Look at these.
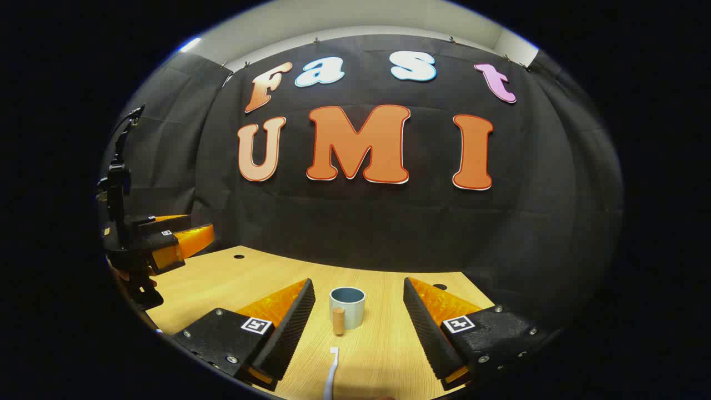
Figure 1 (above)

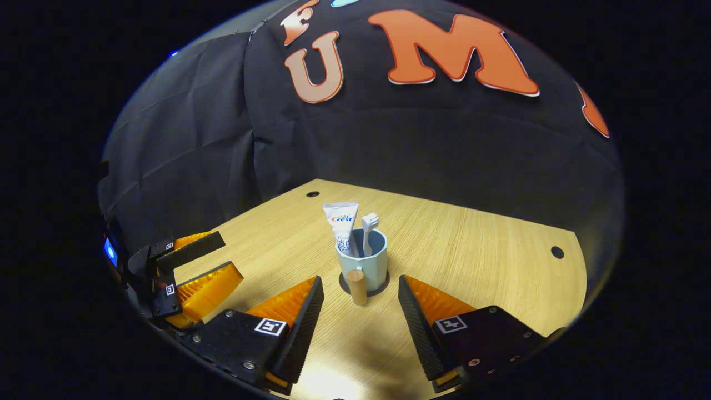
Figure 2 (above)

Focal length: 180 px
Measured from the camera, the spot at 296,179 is 828 mm away.
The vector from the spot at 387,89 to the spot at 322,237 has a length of 451 mm.
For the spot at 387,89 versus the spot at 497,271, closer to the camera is the spot at 497,271.
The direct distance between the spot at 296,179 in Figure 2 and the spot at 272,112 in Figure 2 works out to 389 mm.
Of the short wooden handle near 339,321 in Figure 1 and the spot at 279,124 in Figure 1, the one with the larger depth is the spot at 279,124 in Figure 1.
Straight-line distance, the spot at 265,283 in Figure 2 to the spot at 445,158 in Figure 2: 527 mm.
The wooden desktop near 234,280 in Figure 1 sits 441 mm from the camera.
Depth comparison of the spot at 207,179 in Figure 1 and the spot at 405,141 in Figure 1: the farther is the spot at 207,179 in Figure 1.
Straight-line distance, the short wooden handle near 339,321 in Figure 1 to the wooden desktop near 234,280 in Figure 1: 418 mm.
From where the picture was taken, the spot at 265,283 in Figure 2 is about 300 mm away.
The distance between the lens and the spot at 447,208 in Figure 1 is 553 mm.
